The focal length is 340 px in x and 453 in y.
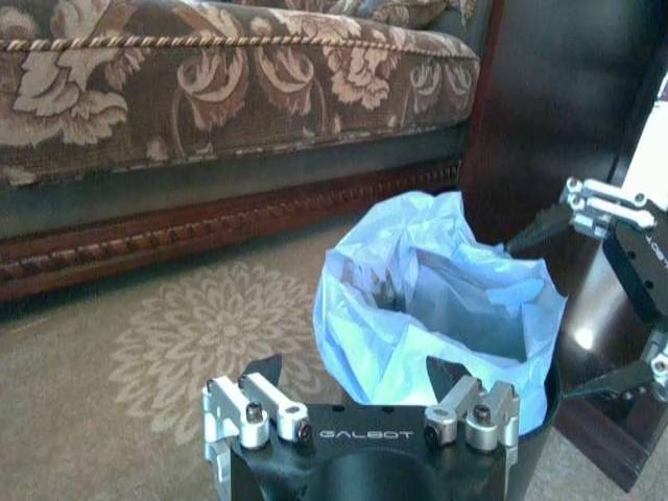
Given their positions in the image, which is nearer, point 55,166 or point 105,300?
point 55,166

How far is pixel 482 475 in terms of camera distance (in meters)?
0.110

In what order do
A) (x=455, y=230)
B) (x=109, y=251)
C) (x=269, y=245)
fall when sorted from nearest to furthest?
(x=455, y=230), (x=109, y=251), (x=269, y=245)

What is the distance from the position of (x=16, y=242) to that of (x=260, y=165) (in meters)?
0.464

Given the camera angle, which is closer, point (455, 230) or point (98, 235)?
point (455, 230)

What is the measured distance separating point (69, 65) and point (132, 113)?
9.2 centimetres

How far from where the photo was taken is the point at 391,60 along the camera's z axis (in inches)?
35.13

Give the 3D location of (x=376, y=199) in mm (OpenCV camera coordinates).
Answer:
(119, -131, 1088)

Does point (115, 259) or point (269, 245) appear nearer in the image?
point (115, 259)

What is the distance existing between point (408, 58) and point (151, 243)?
0.734m

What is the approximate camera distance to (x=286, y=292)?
85.1cm

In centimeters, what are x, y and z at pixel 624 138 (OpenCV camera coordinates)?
(101.0, -30.8, 119.4)

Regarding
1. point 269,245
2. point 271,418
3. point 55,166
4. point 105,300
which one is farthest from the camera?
point 269,245

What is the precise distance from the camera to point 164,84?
0.598m

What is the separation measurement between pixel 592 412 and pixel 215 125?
0.800 metres

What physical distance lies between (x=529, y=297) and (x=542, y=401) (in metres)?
0.124

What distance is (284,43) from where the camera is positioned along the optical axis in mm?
714

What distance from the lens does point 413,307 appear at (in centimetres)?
45.5

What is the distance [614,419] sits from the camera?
0.576 meters

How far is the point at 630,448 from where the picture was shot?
562 mm

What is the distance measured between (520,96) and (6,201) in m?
0.999

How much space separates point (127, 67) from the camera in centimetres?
56.2

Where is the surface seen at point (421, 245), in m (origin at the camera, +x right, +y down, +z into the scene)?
(0.109, -0.009, 0.452)
